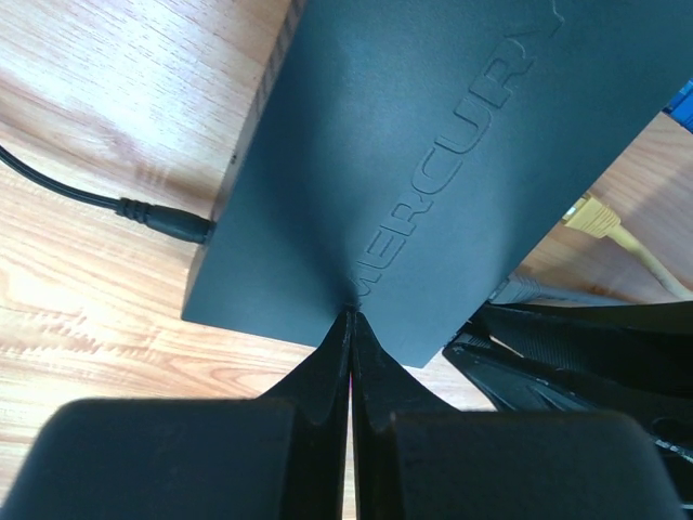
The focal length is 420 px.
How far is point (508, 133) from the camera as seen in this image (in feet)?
0.36

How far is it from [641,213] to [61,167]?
0.704 ft

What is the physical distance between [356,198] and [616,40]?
0.237ft

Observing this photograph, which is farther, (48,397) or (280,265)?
(48,397)

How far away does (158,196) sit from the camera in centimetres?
13.5

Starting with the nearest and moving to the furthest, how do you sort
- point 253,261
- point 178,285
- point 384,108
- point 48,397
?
1. point 384,108
2. point 253,261
3. point 178,285
4. point 48,397

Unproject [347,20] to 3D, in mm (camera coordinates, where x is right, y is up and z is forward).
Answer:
(-2, 53, 91)

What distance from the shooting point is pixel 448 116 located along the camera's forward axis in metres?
0.11

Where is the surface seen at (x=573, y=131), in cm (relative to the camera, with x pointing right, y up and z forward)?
(5.9, 3.5, 11.3)

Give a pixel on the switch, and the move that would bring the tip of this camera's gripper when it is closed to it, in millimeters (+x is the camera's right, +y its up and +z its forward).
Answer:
(433, 163), offset (23, 47, -35)

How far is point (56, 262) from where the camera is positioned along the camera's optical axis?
0.14 m

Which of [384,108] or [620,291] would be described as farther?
[620,291]

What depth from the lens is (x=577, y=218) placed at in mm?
156

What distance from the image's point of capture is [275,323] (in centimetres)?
14.7

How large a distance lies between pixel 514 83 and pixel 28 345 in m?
0.20

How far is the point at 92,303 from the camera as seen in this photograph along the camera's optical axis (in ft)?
0.52

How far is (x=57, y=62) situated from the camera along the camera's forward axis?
0.11 m

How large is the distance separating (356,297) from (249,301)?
0.04 meters
